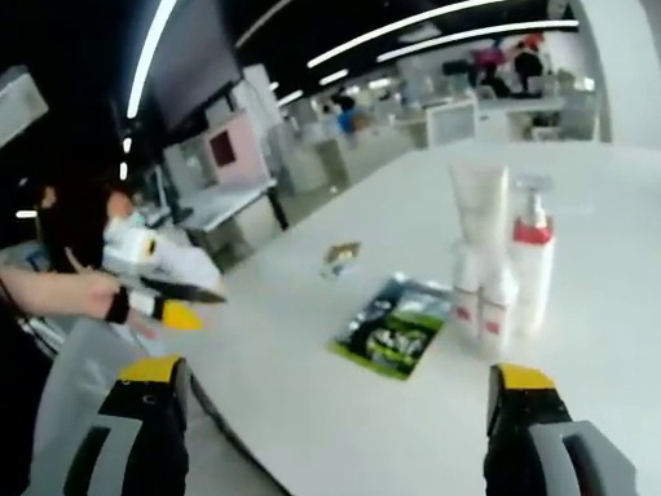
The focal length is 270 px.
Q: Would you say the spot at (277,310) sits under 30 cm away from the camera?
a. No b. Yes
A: a. No
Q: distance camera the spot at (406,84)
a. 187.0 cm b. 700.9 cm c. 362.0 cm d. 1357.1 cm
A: c. 362.0 cm
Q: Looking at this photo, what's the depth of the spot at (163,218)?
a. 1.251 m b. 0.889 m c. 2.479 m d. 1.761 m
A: a. 1.251 m
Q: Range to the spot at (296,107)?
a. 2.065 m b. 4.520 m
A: b. 4.520 m
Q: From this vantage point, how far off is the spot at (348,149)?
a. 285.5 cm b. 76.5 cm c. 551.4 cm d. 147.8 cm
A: a. 285.5 cm
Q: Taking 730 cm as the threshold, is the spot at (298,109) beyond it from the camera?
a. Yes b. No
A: b. No
